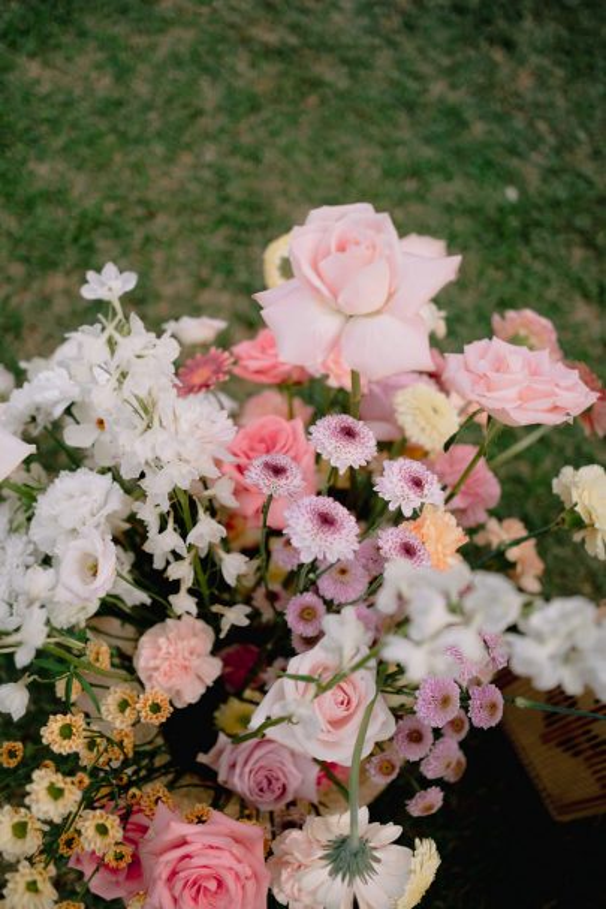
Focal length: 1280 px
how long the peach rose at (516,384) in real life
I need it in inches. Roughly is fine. Approx. 3 in
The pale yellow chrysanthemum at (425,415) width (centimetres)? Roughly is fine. Approx. 4 cm
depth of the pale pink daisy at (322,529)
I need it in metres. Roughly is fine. Approx. 0.69 m
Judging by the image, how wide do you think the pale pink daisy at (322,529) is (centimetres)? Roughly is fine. Approx. 4 cm
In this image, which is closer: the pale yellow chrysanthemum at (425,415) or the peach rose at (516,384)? The peach rose
